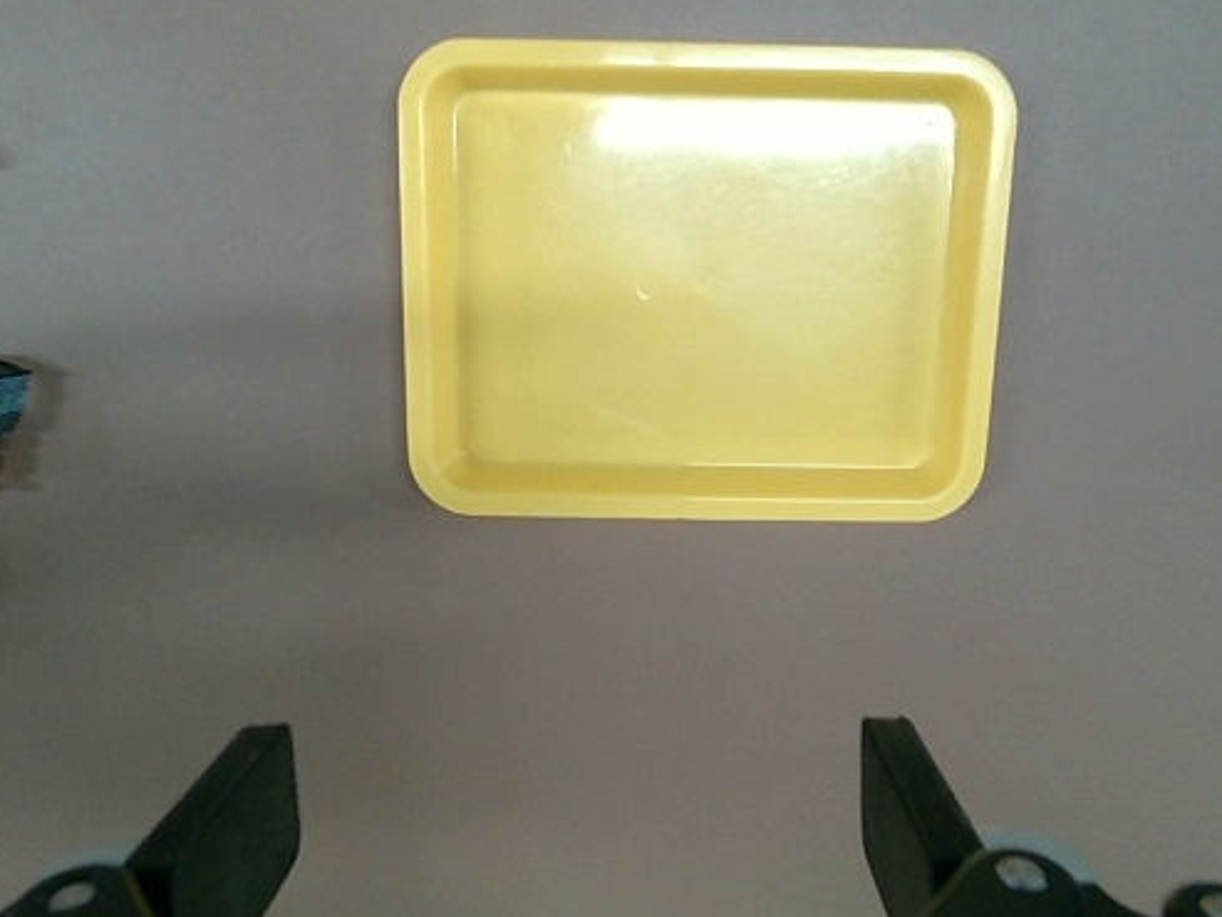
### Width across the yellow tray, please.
~0.332 metres

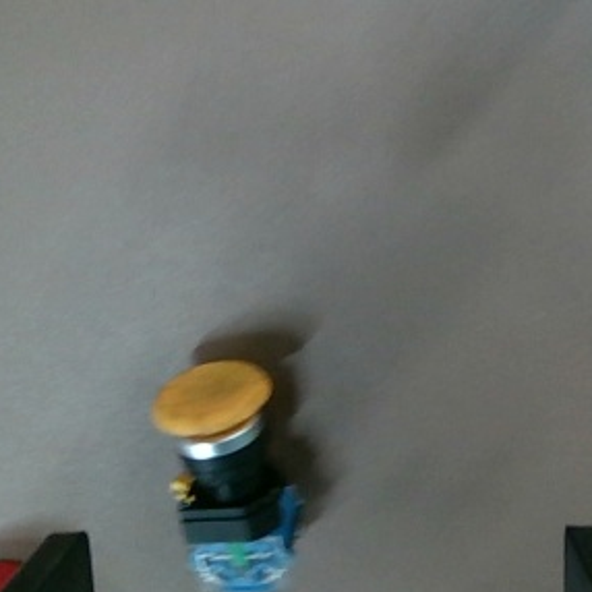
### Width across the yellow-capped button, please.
~0.038 metres

